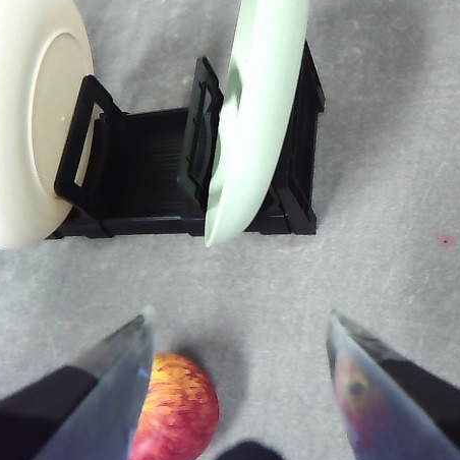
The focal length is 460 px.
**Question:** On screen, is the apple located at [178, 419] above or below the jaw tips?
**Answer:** Below

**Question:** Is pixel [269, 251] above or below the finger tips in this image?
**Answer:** Above

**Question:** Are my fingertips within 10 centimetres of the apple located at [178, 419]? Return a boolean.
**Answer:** False

